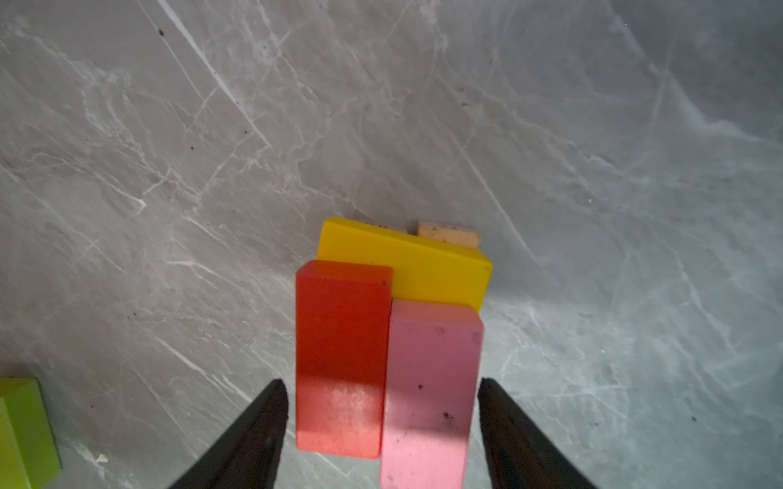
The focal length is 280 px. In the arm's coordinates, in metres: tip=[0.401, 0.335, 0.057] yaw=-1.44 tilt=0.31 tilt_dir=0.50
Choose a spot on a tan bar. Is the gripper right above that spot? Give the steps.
Tan bar: pixel (449, 235)
Going straight down, the gripper lands at: (379, 394)
Error right in the image ≈ 0.024 m
Error up in the image ≈ 0.048 m
Image right, in the arm's axes = (cos(yaw), sin(yaw)) = (cos(-1.44), sin(-1.44)) = (0.130, -0.991)
Image up, in the arm's axes = (-sin(yaw), cos(yaw)) = (0.991, 0.130)
Move = error right · image right + error up · image up = 0.024 · (0.130, -0.991) + 0.048 · (0.991, 0.130) = (0.051, -0.018) m
Goal = tip + move = (0.401, 0.335) + (0.051, -0.018) = (0.452, 0.317) m
Distance to move = √(0.051² + (-0.018)²) = 0.054 m
Lined up (within 0.02 m)? 0.054 ≥ 0.02, so no
